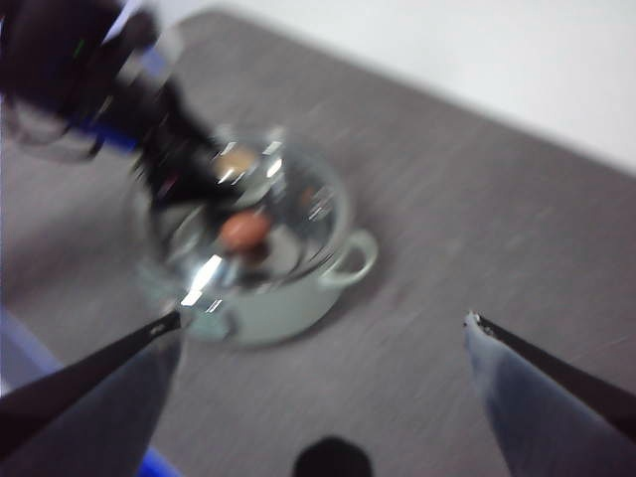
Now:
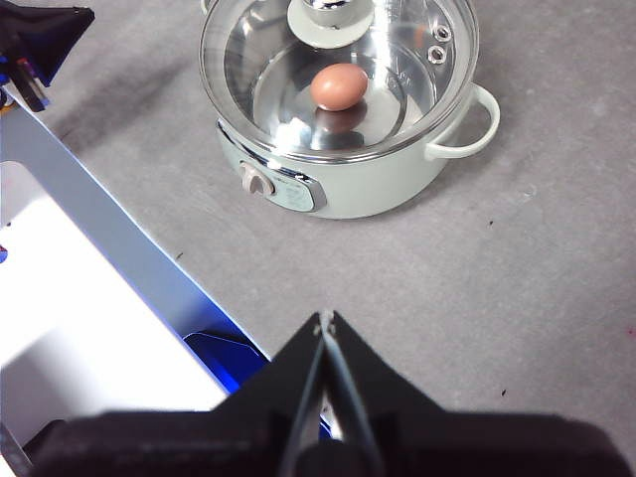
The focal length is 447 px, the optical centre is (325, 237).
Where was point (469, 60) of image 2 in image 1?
[348, 212]
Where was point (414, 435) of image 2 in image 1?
on the gripper
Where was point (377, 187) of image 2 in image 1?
[283, 312]
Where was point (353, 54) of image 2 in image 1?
[259, 209]
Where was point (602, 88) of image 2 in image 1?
[454, 232]
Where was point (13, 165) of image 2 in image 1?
out of view
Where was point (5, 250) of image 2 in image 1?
out of view
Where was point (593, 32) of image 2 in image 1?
[442, 192]
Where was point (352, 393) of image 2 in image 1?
on the gripper
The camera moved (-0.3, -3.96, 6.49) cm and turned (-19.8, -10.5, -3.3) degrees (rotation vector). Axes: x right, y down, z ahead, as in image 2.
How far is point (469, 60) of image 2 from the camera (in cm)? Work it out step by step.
Match in image 1: (348, 212)
Lens distortion: small
Corrected for the turn = (348, 212) rotated by (19.8, 10.5, 3.3) degrees = (445, 48)
Parallax in x = 445 - 469 = -24 px
Pixels from centre = 445 - 325 = 120 px
Depth = (focal length × move right - pixels from centre × move ahead) / parallax = (447 × (-0.3) - 120 × 6.49) / (-24) = (-134.1 - 778.8) / (-24) = -912.9 / (-24) = 38.0 cm
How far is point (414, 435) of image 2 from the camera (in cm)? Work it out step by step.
Match in image 1: it moves with the camera, so can't triangulate
Estimated depth ≈ 5.4 cm
